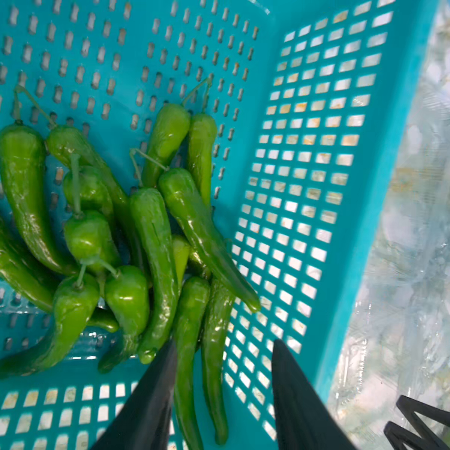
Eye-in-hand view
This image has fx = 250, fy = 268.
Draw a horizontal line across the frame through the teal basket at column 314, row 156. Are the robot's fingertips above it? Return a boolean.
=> false
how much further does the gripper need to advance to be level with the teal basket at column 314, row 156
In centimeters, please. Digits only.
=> 10.7
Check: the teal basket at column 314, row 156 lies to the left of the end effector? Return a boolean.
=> false
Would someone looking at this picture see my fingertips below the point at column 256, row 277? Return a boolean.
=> true
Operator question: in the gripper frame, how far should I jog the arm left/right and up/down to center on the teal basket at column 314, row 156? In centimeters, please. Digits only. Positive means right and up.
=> (6.6, 4.2)
